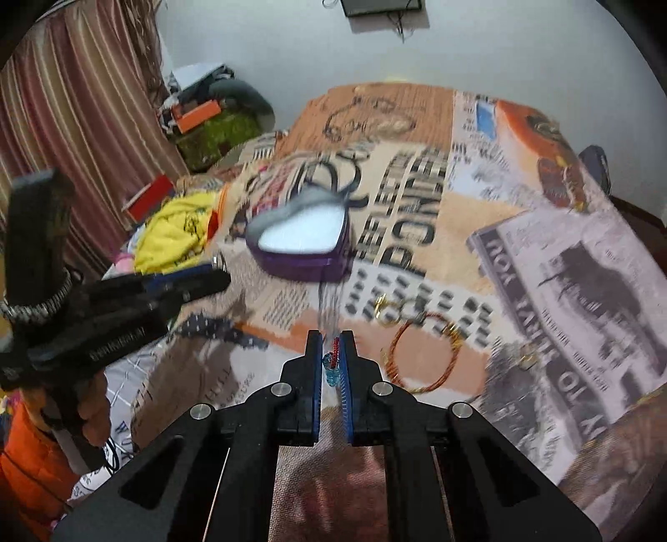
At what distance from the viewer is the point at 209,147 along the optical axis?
4.544ft

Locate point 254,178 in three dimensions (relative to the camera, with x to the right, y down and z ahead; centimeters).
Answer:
(-13.5, -18.6, 45.5)

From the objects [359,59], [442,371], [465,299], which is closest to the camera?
[442,371]

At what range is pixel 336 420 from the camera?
0.476 feet

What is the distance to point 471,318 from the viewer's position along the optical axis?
0.174 meters

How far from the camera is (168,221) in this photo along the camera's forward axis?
1.655 feet

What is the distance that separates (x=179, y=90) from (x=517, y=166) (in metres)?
1.876

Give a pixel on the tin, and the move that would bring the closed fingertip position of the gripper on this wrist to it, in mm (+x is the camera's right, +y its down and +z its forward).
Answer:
(300, 267), offset (-21, -43, 82)

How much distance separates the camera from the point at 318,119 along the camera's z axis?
577 mm

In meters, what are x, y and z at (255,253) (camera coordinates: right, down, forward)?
(-0.063, -0.020, 0.227)

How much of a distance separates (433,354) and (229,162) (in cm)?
118.9

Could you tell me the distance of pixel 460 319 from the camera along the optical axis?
0.577ft

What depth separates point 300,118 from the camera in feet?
1.977

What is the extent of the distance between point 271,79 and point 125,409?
5.954 ft

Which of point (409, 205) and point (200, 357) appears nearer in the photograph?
point (200, 357)

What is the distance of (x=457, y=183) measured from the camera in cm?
24.5

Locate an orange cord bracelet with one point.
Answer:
[425,355]

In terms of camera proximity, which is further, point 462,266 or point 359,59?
point 359,59

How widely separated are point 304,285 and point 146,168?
6.208ft
